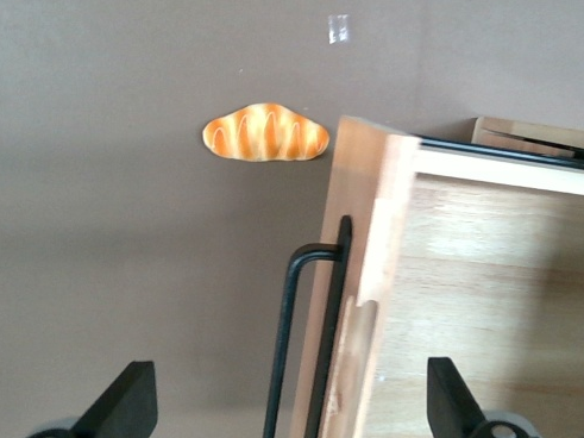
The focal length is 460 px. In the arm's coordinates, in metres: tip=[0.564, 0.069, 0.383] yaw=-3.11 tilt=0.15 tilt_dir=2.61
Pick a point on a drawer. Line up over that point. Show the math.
Drawer: pixel (545, 273)
Going straight down, the gripper lands at: (268, 163)
Gap right in the picture: about 0.214 m
Gap up in the picture: about -0.059 m
Picture right, in the arm's axes = (cos(yaw), sin(yaw)) = (cos(-3.11), sin(-3.11)) = (-1.000, -0.032)
Picture up, in the arm's axes = (-sin(yaw), cos(yaw)) = (0.032, -1.000)
Move = gap right * picture right + gap up * picture up = 0.214 * (-1.000, -0.032) + (-0.059) * (0.032, -1.000) = (-0.216, 0.052) m
Goal = tip + move = (0.564, 0.069) + (-0.216, 0.052) = (0.348, 0.121) m
Distance to move = sqrt((-0.216)^2 + 0.052^2) = 0.222 m
Lined up already (within 0.02 m)? 0.222 >= 0.02, so no
